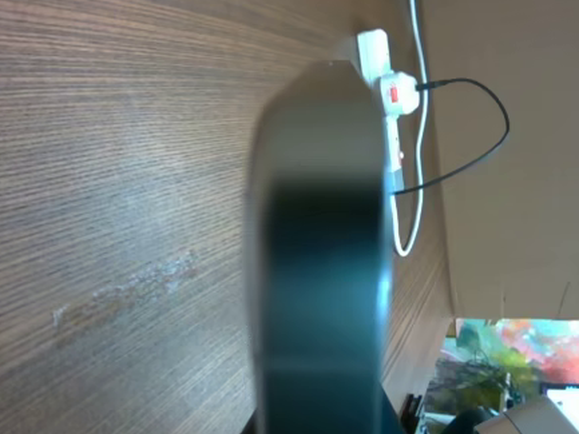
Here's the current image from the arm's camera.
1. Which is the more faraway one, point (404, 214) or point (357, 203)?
point (404, 214)
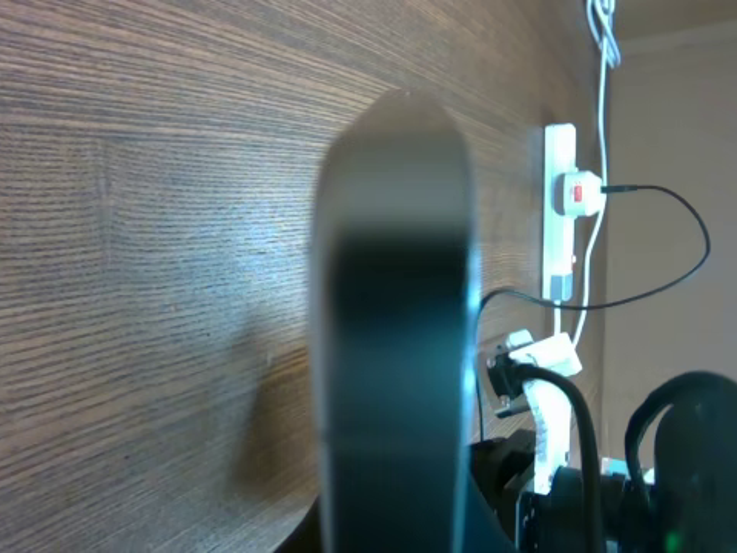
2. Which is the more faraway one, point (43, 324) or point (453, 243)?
point (43, 324)
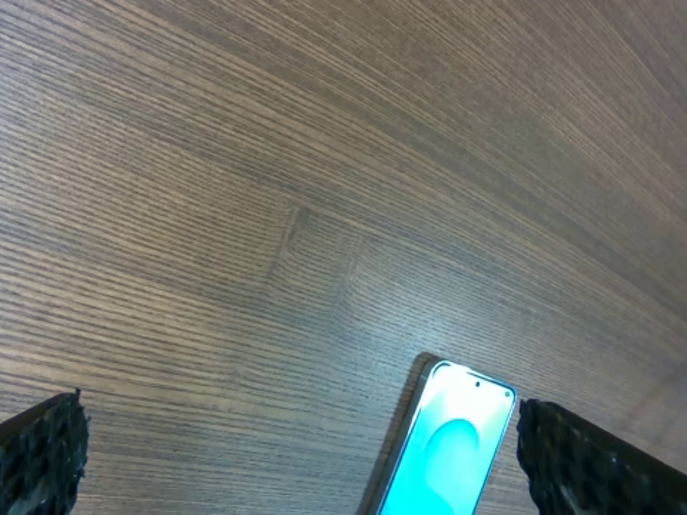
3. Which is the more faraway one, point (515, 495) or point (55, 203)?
point (515, 495)
